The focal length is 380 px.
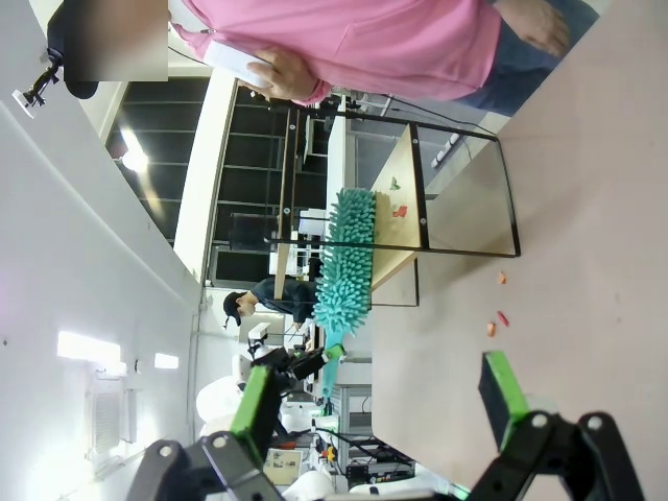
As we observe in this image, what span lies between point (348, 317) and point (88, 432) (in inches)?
120.28

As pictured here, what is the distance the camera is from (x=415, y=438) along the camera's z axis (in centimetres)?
83.7

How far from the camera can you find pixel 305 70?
0.612 meters

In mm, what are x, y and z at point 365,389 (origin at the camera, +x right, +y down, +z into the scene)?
(305, 1008, 2878)

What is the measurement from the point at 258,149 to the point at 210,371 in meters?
3.304

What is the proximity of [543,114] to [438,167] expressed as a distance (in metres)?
2.741

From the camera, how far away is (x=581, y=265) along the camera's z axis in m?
0.383

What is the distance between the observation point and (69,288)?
2387mm

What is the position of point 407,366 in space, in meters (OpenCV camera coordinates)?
(0.213, 0.278, 0.970)

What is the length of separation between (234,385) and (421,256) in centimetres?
55.2

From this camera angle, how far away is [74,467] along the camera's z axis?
2.197m

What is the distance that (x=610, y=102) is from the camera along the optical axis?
32.3 centimetres

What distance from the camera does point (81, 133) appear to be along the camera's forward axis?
7.452ft

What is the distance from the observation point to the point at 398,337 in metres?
1.080

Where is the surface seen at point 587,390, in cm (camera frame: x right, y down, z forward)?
(29.6, 14.7, 34.5)

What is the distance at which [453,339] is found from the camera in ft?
2.352

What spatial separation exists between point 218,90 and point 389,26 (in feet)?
17.694

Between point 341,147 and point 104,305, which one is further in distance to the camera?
point 104,305

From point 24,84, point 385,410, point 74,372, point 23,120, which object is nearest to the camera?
point 385,410

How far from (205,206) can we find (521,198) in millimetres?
4944

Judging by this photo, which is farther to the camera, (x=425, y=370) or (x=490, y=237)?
(x=425, y=370)

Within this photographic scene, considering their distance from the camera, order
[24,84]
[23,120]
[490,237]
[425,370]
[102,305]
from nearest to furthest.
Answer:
[490,237] → [425,370] → [24,84] → [23,120] → [102,305]

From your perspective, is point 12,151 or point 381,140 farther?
point 381,140
